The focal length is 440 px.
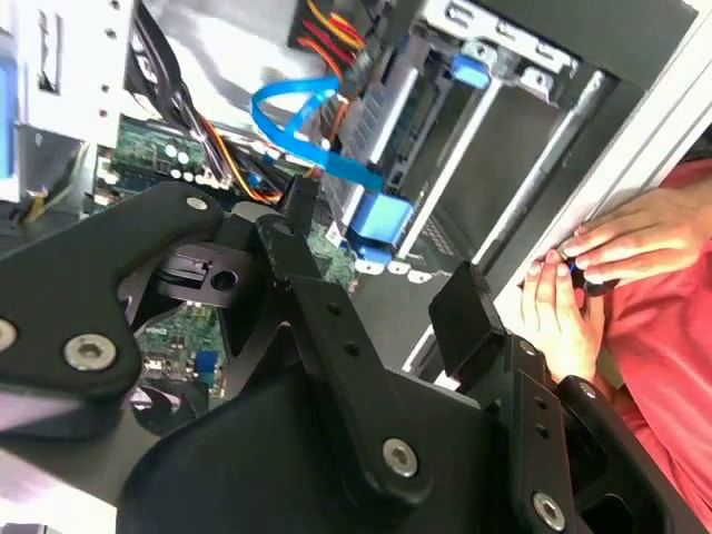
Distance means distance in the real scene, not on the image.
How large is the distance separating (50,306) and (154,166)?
0.995ft

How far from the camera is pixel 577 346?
21.09 inches

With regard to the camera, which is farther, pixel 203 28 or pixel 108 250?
pixel 203 28

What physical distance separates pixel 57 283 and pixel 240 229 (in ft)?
0.16

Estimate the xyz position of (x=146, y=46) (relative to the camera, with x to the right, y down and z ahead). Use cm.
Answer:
(-9.4, -9.8, 19.6)

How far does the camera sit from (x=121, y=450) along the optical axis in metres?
0.06

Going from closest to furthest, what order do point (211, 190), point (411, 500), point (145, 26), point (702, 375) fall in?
point (411, 500) → point (145, 26) → point (211, 190) → point (702, 375)

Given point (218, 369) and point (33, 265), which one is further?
point (218, 369)

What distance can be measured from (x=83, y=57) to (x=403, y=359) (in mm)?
250

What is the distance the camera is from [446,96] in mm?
211

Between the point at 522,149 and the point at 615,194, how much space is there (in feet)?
0.95

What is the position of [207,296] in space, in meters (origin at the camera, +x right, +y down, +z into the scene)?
(-0.035, 0.008, 0.104)

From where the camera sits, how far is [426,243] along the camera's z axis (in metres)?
0.30

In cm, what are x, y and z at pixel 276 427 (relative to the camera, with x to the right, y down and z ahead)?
(-1.2, 2.6, 6.9)

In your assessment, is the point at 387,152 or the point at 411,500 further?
the point at 387,152

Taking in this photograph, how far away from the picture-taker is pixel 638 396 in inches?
26.50

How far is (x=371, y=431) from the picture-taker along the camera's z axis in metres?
0.07

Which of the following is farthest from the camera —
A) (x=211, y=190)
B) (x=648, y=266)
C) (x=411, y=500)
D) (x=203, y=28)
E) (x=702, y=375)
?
(x=702, y=375)

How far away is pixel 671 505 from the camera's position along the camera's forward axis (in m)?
0.09

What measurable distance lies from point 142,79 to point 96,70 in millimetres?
71

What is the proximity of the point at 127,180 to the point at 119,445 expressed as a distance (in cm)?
30.5

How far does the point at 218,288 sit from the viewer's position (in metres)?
0.10

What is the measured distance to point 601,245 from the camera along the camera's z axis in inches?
18.71
